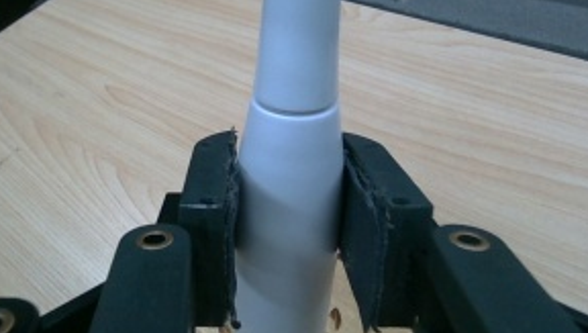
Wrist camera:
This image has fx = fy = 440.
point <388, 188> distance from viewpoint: 82 mm
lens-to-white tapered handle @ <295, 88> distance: 82 mm
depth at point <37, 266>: 241 mm
